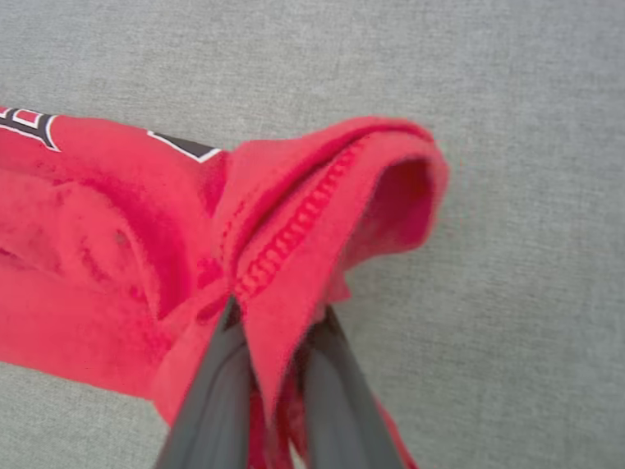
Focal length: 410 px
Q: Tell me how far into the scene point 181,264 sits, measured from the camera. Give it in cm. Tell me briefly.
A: About 17.4 cm from the camera.
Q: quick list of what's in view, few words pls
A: red cloth, gripper fingers, grey fabric-like surface
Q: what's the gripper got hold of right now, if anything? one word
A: cloth
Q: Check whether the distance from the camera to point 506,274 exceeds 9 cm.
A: Yes.
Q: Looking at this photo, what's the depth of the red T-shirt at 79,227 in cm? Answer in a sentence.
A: It's about 17.8 cm away.
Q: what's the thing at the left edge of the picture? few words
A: red cloth with black and white print
